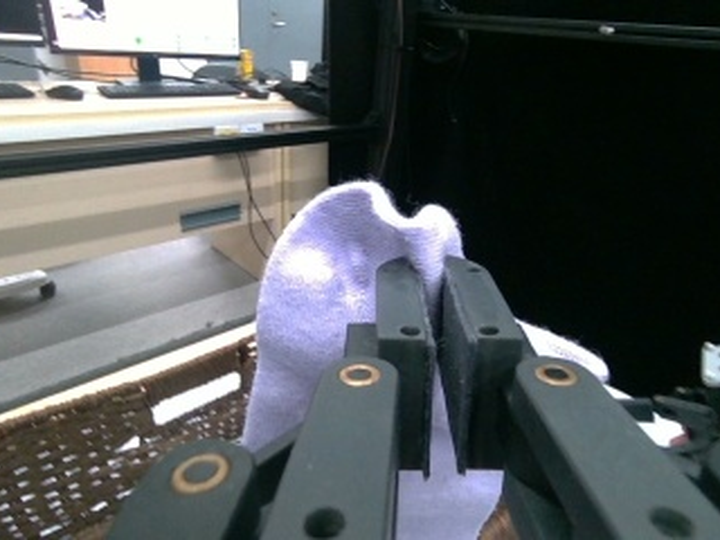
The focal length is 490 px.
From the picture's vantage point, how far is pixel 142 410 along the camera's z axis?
384mm

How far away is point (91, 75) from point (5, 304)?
0.872 metres

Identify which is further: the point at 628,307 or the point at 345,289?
the point at 628,307

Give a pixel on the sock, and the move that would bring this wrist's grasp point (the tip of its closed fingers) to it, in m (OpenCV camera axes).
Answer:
[334,271], offset (-0.019, -0.007, -0.015)

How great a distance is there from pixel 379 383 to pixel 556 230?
1.444 meters

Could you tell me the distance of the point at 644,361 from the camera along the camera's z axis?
126.7 cm

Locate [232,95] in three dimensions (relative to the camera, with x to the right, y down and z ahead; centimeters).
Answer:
(-44.5, -61.1, 172.3)

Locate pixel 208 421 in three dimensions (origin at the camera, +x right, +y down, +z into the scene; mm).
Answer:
(-132, 132, 428)

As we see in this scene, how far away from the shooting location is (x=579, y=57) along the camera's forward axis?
47.83 inches

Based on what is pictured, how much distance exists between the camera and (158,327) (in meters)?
1.713

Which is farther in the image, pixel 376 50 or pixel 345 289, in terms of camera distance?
pixel 376 50

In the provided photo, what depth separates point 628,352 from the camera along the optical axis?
1295 mm

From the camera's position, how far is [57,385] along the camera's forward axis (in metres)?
1.428

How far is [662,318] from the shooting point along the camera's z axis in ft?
3.942

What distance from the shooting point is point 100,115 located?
133.2cm

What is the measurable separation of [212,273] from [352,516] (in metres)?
2.132

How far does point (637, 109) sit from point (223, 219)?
1287mm

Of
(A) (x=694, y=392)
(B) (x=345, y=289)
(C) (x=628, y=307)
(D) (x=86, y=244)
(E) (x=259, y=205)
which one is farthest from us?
(E) (x=259, y=205)
